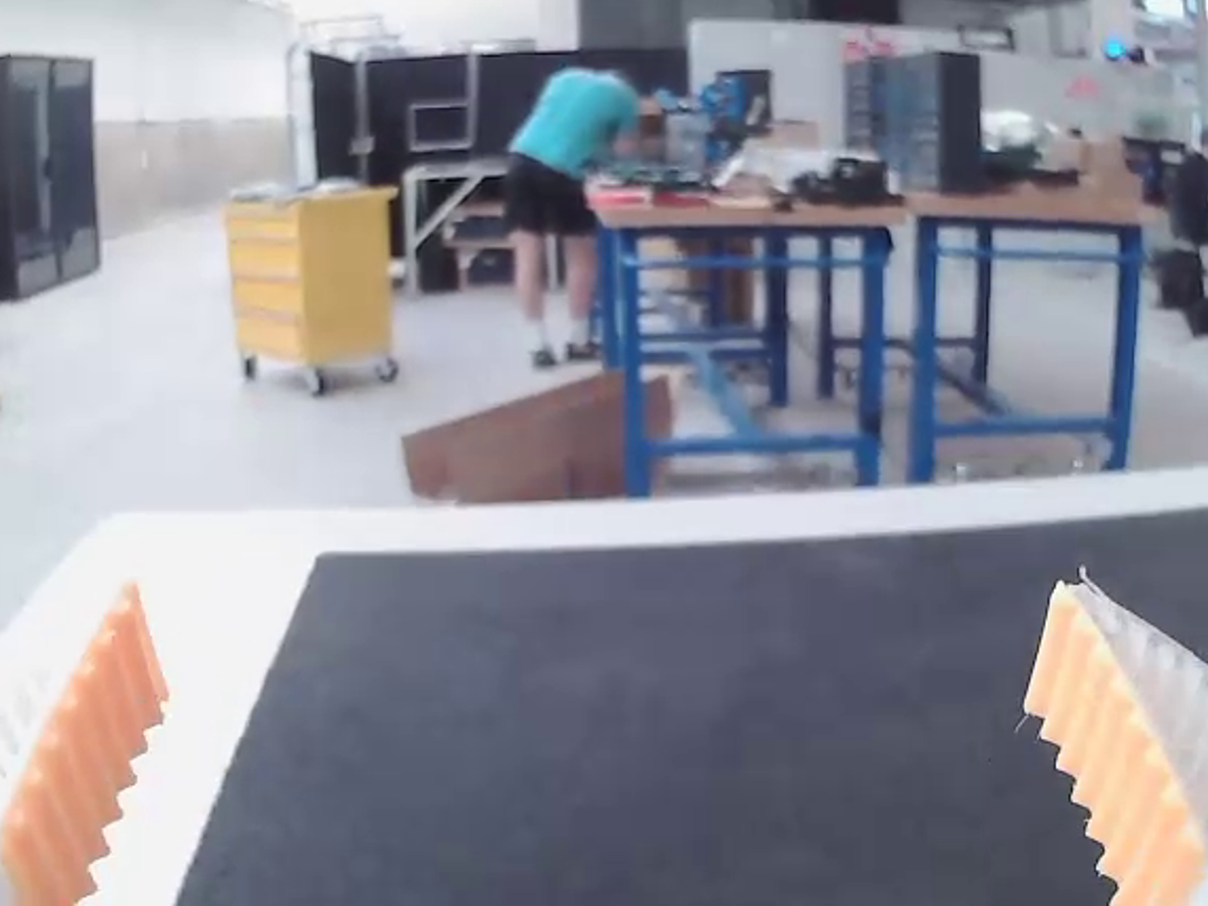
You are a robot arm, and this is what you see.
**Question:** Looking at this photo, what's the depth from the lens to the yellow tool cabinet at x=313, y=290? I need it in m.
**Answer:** 4.862

